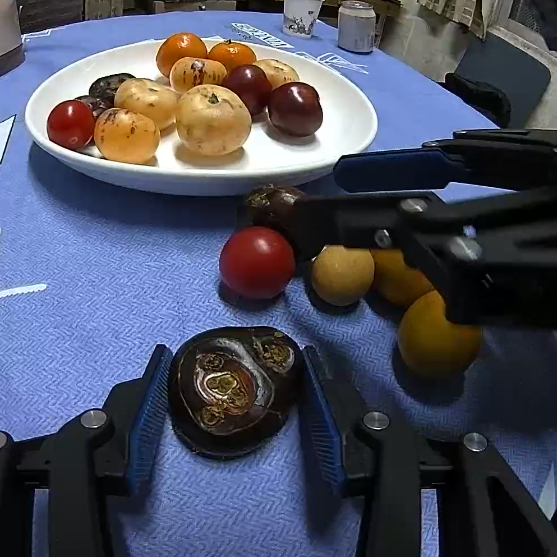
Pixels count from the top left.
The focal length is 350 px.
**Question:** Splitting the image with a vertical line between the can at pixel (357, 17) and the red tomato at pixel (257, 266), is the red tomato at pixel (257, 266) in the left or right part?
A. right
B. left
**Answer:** B

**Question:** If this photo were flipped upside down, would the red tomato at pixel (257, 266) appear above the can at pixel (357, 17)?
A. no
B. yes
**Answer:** B

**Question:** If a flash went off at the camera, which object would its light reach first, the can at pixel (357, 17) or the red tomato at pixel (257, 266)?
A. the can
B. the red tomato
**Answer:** B

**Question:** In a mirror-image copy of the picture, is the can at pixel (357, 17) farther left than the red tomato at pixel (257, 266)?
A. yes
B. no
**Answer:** A

